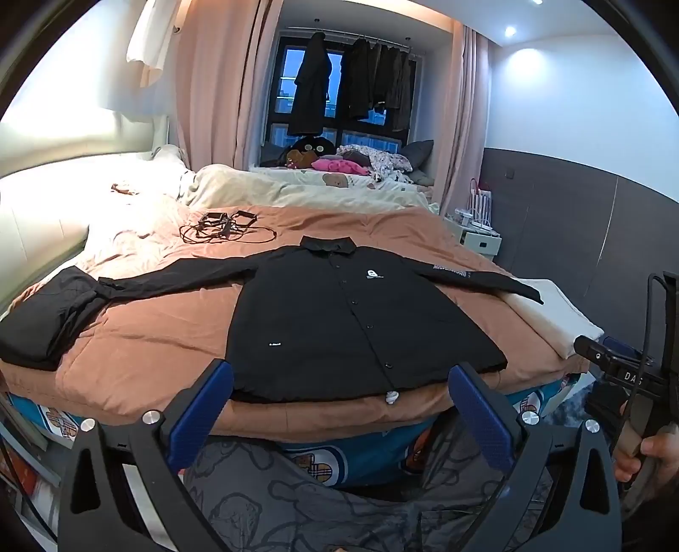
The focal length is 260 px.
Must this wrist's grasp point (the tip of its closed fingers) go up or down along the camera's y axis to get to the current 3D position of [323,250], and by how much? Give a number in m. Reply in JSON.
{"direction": "up", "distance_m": 0.157}

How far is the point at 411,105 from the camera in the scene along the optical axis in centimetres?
226.0

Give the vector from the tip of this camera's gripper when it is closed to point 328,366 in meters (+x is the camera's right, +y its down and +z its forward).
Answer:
(-0.015, 0.082, 0.247)

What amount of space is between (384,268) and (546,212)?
4.877 ft

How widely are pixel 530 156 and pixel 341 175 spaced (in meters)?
1.50

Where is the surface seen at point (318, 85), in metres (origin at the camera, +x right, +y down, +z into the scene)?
(-0.172, -1.687, 1.702)

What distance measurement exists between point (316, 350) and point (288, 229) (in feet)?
2.44

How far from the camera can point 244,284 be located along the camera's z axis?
23.75 inches

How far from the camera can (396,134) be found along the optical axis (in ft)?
8.17

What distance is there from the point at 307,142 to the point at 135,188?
5.588 feet

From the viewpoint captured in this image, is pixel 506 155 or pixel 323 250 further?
pixel 506 155

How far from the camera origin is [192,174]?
1.17 m

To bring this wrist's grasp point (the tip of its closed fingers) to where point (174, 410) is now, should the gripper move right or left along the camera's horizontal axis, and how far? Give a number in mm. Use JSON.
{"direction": "left", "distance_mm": 56}

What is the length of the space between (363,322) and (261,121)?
7.412ft

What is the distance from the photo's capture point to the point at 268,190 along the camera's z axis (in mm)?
1289

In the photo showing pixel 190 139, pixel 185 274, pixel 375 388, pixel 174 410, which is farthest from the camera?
pixel 190 139

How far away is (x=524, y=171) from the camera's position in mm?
1473

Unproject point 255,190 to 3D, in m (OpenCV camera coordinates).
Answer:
(-0.432, -0.505, 1.248)

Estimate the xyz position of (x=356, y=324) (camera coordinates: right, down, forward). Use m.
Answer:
(0.034, 0.069, 0.493)

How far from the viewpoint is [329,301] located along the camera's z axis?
1.853 feet

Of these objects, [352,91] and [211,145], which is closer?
[211,145]

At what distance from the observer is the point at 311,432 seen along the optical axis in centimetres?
32.4

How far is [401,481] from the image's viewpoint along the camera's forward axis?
0.46 m

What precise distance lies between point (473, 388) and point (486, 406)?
0.040 ft

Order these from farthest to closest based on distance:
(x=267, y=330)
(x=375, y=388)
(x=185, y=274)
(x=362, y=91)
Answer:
(x=362, y=91) > (x=185, y=274) > (x=267, y=330) > (x=375, y=388)

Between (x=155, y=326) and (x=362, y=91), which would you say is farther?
(x=362, y=91)

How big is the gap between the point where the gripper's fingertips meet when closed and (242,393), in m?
0.23
